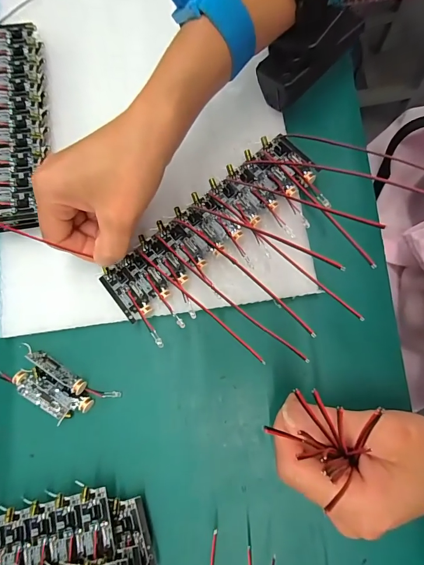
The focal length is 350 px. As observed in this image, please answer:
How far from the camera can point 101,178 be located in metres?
0.184

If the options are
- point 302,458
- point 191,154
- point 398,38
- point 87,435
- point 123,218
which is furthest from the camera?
point 398,38

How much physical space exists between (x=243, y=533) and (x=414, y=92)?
1.149 m

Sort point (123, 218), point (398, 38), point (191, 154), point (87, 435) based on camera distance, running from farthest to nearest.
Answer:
point (398, 38)
point (191, 154)
point (87, 435)
point (123, 218)

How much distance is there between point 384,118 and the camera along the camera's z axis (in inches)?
40.40

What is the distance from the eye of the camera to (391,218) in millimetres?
357

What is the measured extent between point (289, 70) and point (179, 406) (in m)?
0.229

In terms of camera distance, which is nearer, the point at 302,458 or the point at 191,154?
the point at 302,458

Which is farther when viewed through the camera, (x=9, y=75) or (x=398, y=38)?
(x=398, y=38)

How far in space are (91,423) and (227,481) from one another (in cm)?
9.5

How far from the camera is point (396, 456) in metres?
0.158

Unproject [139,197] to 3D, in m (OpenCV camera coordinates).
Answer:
(-0.040, -0.046, 0.191)

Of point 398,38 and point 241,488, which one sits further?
point 398,38

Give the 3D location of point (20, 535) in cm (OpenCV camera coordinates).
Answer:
(-11.1, 14.7, 19.6)

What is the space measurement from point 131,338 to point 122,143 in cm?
12.6

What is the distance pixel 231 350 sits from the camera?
234 millimetres

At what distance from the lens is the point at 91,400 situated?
0.743ft

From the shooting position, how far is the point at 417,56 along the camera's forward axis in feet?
3.618

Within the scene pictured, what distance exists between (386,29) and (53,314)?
1264mm

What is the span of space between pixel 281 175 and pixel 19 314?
20.7cm

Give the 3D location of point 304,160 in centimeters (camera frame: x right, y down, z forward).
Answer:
(6.5, -8.5, 24.7)

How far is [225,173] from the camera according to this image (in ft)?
0.818

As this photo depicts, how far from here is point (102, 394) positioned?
0.230 metres
